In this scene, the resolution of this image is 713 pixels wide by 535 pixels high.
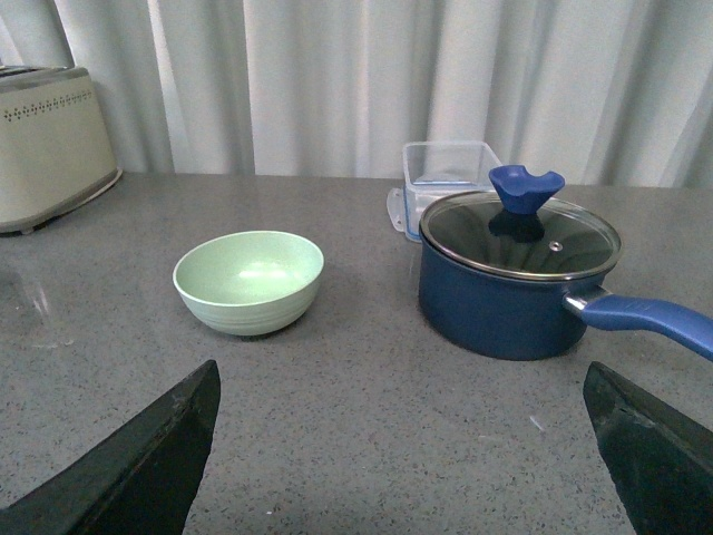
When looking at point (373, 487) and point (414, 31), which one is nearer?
point (373, 487)

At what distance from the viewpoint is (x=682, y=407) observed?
335mm

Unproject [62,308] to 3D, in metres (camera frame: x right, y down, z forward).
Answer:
(-0.297, 0.036, 0.444)

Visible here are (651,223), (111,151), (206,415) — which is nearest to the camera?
(206,415)

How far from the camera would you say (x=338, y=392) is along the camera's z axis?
0.35 meters

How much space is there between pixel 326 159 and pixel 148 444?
0.75 meters

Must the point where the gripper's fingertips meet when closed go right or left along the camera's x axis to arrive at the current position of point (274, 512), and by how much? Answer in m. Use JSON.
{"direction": "left", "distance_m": 0.057}

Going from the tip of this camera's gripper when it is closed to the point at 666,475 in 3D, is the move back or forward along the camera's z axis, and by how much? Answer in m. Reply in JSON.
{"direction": "back", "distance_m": 0.024}

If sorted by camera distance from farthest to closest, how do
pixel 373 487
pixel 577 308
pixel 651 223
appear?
pixel 651 223 > pixel 577 308 > pixel 373 487

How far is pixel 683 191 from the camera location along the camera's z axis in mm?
731

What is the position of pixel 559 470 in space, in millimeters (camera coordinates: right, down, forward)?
(133, 130, 288)

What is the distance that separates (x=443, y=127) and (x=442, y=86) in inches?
2.46

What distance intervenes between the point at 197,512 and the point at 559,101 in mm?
718

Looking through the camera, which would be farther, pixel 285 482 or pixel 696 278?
pixel 696 278

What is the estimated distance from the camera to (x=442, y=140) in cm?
72.7

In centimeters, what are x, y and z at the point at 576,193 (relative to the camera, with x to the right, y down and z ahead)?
(35.8, -12.9, 72.0)

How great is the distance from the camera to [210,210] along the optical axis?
656mm

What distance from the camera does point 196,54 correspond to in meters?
0.69

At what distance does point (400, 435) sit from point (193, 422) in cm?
25.1

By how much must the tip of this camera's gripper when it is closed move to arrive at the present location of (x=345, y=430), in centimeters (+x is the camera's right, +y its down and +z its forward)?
(-1.6, 9.0, 21.5)

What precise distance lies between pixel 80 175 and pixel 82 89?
5.10 inches

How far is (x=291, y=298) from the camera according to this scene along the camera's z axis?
36.8 cm

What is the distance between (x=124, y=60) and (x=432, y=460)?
30.47 inches

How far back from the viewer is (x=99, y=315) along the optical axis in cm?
43.1

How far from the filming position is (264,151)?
30.40 inches

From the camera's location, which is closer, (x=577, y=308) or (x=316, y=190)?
(x=577, y=308)

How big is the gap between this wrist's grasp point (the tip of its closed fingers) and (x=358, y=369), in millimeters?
275
